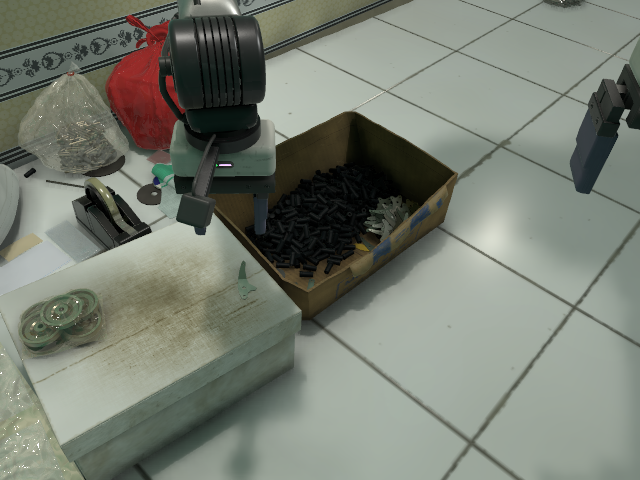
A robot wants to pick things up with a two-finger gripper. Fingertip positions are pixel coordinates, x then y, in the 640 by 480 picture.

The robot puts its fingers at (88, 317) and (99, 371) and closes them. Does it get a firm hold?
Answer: No

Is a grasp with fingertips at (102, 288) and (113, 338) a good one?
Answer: No

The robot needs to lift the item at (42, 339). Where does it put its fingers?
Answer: [[46, 298], [59, 357]]

